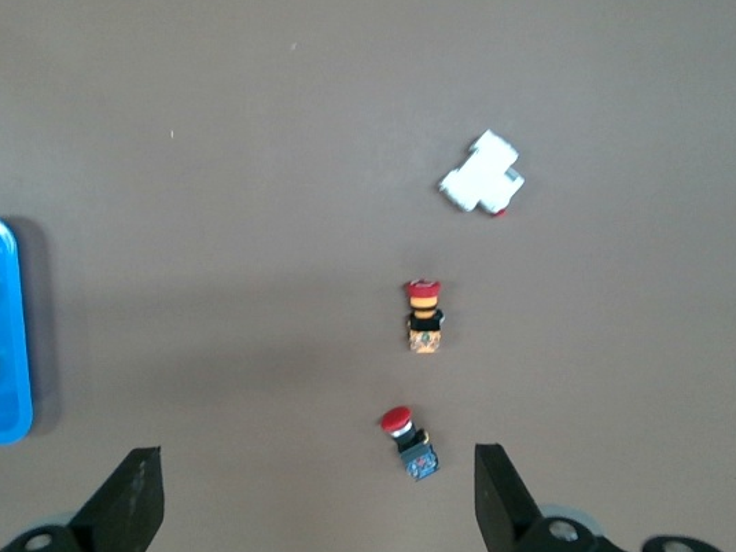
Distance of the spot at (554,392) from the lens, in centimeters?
~62.7 cm
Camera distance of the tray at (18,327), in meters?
~0.585 m
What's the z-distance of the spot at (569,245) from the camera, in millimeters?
~605 mm
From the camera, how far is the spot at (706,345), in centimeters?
~61.9 cm
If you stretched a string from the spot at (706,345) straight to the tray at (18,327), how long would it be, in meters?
~0.784 m
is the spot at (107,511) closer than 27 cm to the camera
yes
